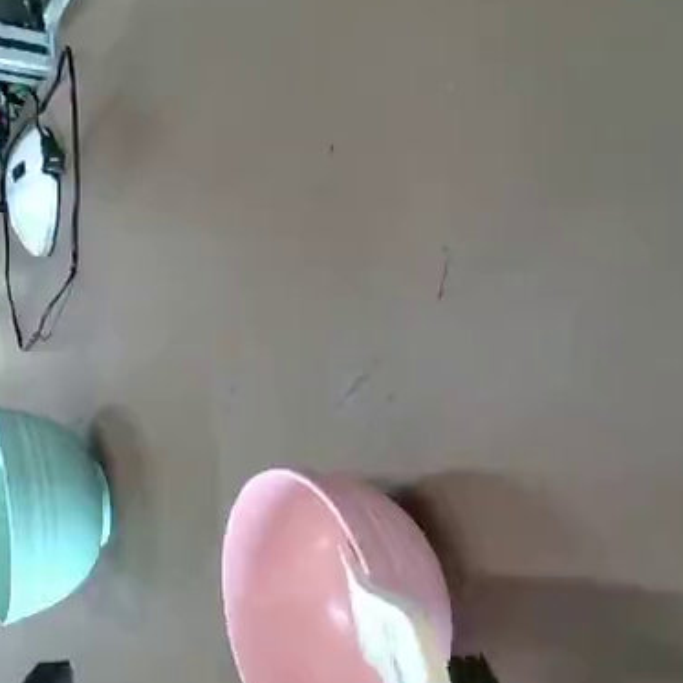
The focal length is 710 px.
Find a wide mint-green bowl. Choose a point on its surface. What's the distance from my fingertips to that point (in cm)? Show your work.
Where the fingertips would meet: pixel (267, 669), depth: about 15.6 cm
Wide mint-green bowl: pixel (41, 513), depth: about 57.9 cm
Forward = object depth - fingertip depth = 57.9 - 15.6 = 42.3 cm
Right of the fingertips: about -20.9 cm
Down from the fingertips: about 2.2 cm
Straight-line distance = sqrt(forward^2 + right^2 + down^2) = sqrt(42.3^2 + (-20.9)^2 + 2.2^2) = 47.2 cm
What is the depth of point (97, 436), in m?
0.683
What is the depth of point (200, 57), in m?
0.440
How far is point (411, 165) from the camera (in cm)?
28.5
